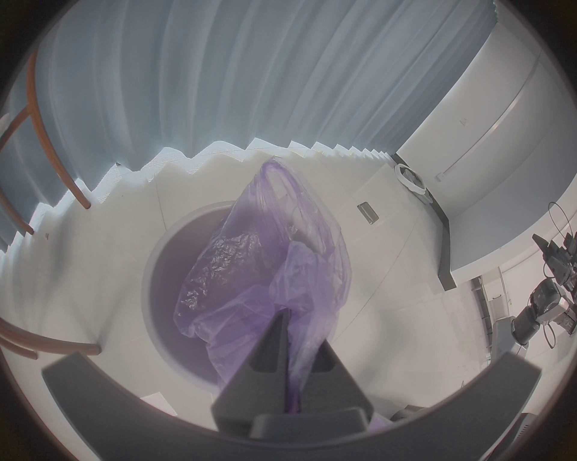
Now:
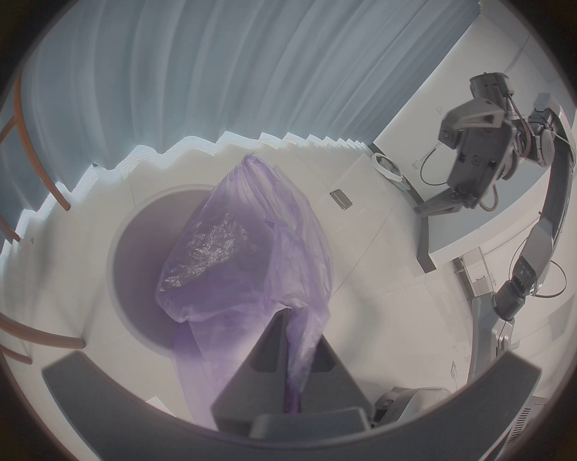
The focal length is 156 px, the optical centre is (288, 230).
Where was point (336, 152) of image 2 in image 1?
[360, 162]
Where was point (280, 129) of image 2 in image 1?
[309, 138]
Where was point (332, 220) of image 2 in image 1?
[360, 235]
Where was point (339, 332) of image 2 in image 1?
[360, 350]
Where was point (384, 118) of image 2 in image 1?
[409, 128]
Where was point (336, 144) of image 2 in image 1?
[361, 154]
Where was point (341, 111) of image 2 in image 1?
[368, 122]
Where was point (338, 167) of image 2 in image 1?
[364, 178]
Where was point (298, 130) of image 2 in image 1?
[326, 139]
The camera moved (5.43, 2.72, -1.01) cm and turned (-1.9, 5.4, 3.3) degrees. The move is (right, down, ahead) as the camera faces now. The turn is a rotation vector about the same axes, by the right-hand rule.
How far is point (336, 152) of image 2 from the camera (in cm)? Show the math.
Same point in image 1: (360, 162)
Lens distortion: too large to triangulate
Depth ~ 111.3 cm
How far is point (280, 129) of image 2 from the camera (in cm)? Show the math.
Same point in image 1: (309, 138)
Lens distortion: too large to triangulate
Depth ~ 76.3 cm
